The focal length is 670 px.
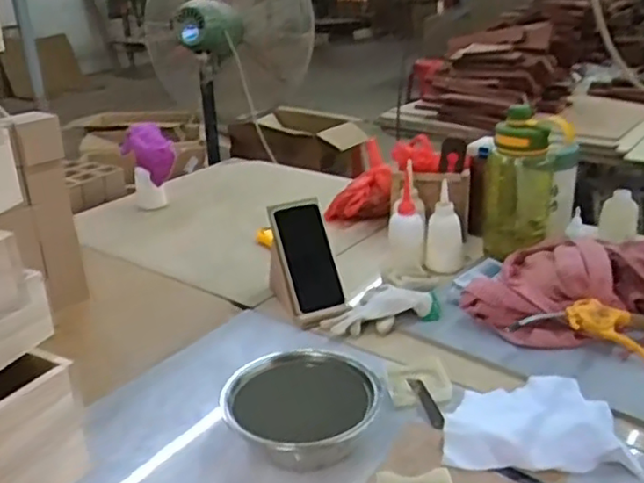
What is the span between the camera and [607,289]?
94.1cm

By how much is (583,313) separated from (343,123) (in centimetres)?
211.4

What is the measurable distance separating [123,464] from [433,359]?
405mm

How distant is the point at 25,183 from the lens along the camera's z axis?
1.002 meters

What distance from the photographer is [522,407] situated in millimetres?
781

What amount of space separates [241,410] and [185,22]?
4.733 feet

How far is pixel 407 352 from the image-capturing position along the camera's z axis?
0.922 meters

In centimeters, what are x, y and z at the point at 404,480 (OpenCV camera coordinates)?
(8.4, 24.5, 68.0)

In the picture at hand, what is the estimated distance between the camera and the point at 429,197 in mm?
1229

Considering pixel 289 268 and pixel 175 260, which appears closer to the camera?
pixel 289 268

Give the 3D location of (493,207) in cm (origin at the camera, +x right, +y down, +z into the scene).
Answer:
(30.2, -6.0, 117.2)

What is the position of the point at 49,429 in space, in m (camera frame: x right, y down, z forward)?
(-0.234, 0.162, 0.571)

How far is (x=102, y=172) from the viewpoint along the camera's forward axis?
1669 mm

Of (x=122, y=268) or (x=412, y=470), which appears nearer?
(x=412, y=470)

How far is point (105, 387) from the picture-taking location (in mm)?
901

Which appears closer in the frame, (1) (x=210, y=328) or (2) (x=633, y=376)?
(2) (x=633, y=376)

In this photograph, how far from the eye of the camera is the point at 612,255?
948 millimetres

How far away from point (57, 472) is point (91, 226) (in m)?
0.974

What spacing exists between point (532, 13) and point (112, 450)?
2110 mm

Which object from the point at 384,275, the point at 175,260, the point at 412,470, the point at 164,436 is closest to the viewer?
the point at 412,470

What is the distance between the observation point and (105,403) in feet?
2.790

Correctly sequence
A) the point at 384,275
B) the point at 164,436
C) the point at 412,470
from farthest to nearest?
the point at 384,275 > the point at 164,436 > the point at 412,470

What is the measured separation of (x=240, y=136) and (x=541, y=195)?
177.6 centimetres
